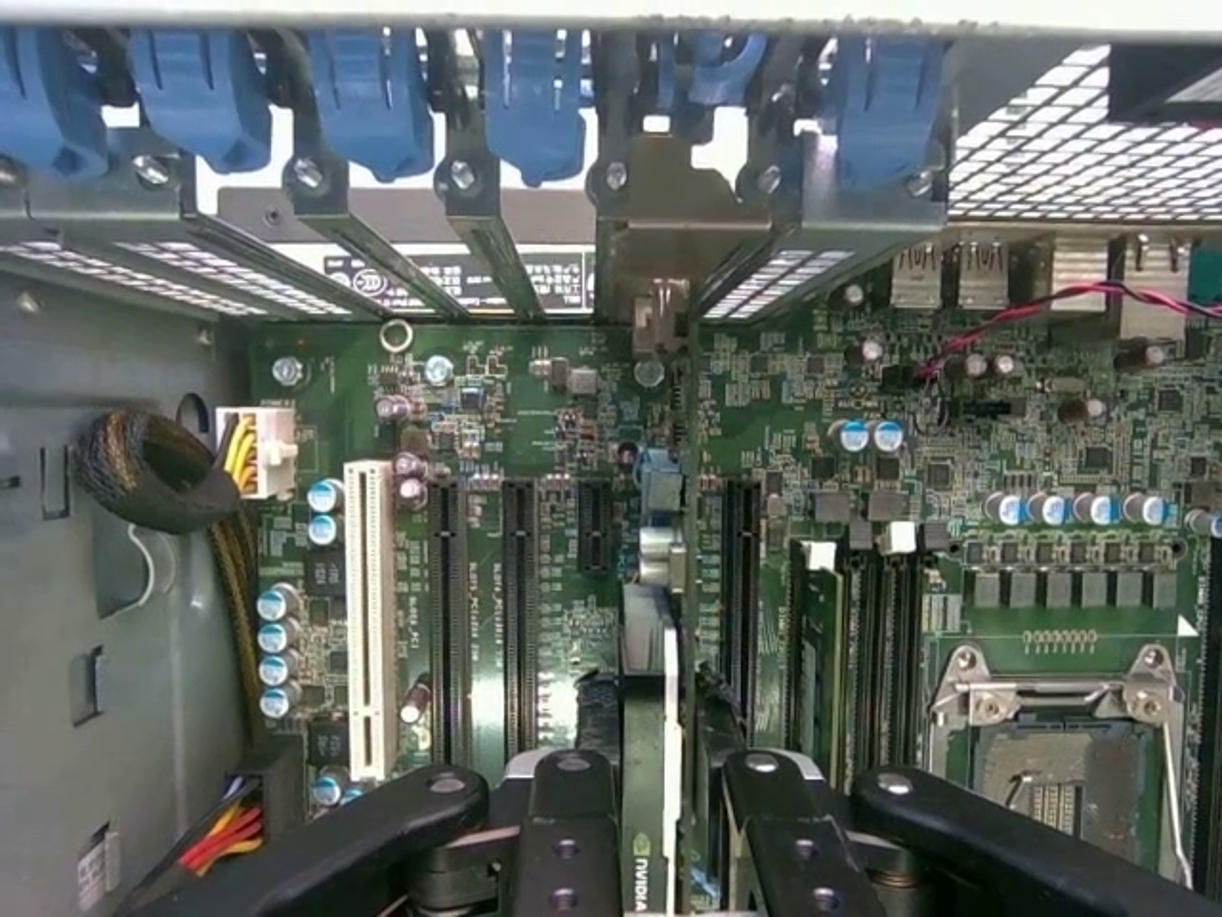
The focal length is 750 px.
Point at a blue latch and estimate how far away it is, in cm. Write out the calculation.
Position in the image: (533, 96)
Edge pixels: (484, 109), (581, 106)
Size in the image = √((581 - 484)² + (109 - 106)²) = 97 px
True size ≈ 1.1 cm
Distance from the camera = focal length × true size / size in the image = 750 × 1.1 / 97 = 8.5 cm
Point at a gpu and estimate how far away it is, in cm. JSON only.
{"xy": [652, 660], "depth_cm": 14.4}
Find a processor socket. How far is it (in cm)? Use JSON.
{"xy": [1060, 744], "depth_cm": 21.8}
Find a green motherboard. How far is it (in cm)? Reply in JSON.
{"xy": [858, 574], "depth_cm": 21.3}
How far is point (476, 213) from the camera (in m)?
0.10
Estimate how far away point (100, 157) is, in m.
0.09
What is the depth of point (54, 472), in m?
0.14
